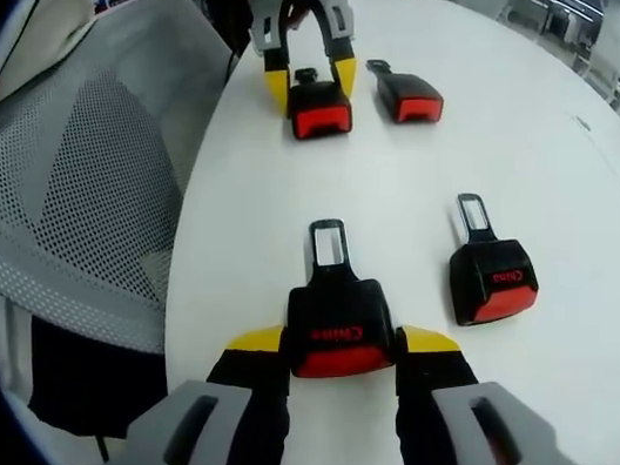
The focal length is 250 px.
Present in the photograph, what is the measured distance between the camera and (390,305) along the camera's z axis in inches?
5.36

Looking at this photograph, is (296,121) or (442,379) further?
(296,121)

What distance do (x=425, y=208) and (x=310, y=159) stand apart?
0.10 meters

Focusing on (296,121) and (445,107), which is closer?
(296,121)

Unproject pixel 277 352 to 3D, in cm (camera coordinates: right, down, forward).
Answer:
(-1.3, 4.6, 8.7)

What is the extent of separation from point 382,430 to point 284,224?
145 mm

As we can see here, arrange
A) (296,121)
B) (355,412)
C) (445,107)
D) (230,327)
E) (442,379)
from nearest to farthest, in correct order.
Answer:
(442,379), (355,412), (230,327), (296,121), (445,107)

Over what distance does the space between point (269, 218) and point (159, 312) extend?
0.373 feet

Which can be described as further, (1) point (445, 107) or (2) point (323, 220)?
(1) point (445, 107)

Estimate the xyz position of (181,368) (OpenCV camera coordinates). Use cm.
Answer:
(-8.3, 8.5, 12.5)

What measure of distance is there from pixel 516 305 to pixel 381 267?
0.09 meters

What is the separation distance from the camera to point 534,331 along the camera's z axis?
109mm

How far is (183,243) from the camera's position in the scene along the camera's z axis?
0.17m

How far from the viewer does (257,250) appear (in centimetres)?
16.3

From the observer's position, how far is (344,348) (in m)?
0.11

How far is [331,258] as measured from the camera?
0.15 meters

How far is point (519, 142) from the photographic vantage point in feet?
0.66

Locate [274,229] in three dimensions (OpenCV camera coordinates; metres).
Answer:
(-0.025, -0.002, 0.170)

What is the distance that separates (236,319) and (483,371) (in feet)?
0.51

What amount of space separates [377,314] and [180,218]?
163 millimetres

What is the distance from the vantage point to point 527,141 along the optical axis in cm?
20.1

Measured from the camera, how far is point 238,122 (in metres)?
0.24

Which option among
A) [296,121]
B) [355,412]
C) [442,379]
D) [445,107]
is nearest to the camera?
[442,379]
